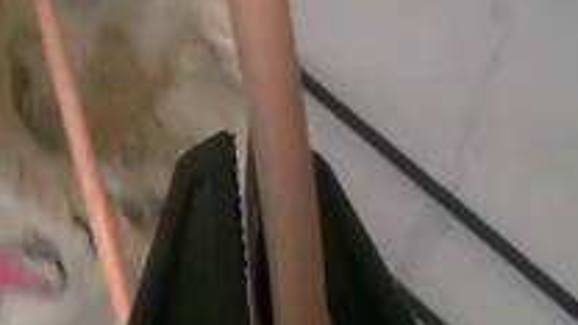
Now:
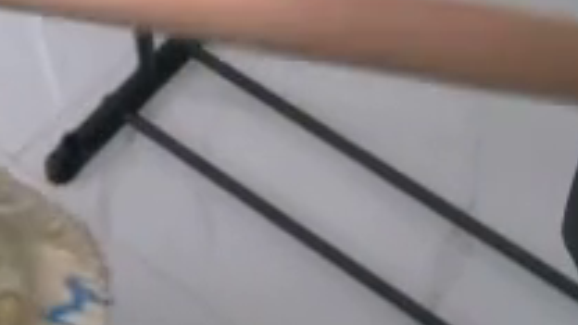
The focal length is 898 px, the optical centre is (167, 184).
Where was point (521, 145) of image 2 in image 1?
[516, 131]
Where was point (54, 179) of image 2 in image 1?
hidden
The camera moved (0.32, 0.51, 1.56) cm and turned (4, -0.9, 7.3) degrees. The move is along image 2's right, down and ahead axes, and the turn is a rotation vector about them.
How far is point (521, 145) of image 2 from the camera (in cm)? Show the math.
Same point in image 1: (516, 131)
Lens distortion: small
Without the rotation = (516, 131) rotated by (-4, 0.9, -7.3) degrees = (525, 149)
Parallax in x = 525 - 521 = 4 px, too small to triangulate
Estimated depth ~ 121.2 cm
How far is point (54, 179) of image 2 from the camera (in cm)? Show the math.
Same point in image 1: hidden, so can't triangulate
Estimated depth ~ 120.9 cm
